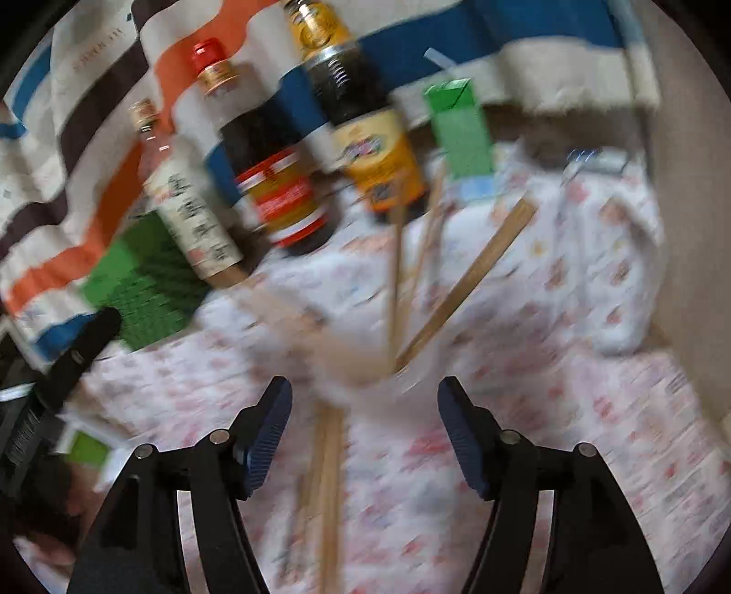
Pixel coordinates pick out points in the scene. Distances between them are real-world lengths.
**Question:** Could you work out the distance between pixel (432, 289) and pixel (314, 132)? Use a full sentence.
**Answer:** The distance from pixel (432, 289) to pixel (314, 132) is 188 millimetres.

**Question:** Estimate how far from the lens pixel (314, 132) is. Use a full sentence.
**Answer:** As far as I can tell, pixel (314, 132) is 225 millimetres from the camera.

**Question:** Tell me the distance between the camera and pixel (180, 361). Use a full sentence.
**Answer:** The distance from the camera to pixel (180, 361) is 345 millimetres.

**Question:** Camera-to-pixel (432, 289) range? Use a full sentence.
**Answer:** Looking through the camera, pixel (432, 289) is about 258 millimetres away.

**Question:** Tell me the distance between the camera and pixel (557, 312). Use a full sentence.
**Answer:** Along the camera's viewing axis, pixel (557, 312) is 264 millimetres out.

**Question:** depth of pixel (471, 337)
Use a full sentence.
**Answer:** Pixel (471, 337) appears at a camera distance of 296 millimetres.

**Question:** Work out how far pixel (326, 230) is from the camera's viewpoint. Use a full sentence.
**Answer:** The estimated depth of pixel (326, 230) from the camera is 276 millimetres.

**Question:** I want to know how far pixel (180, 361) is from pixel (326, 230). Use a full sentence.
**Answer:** Measured point to point, pixel (180, 361) and pixel (326, 230) are 290 millimetres apart.

